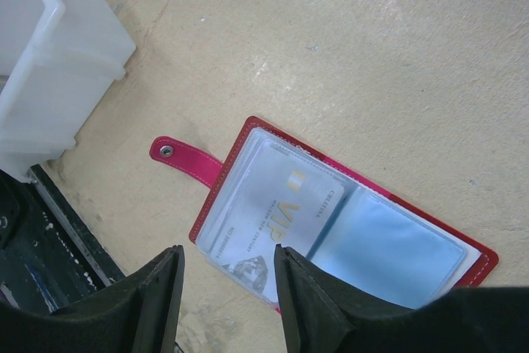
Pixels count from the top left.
Input: Along the approach axis only, how far from the fingertips to the red card holder at (x=182, y=155) in cm? Just the number.
Output: 10.5
Input: how far is the red card holder at (x=182, y=155) off the gripper centerline, left or right in cm?
Output: left by 3.4
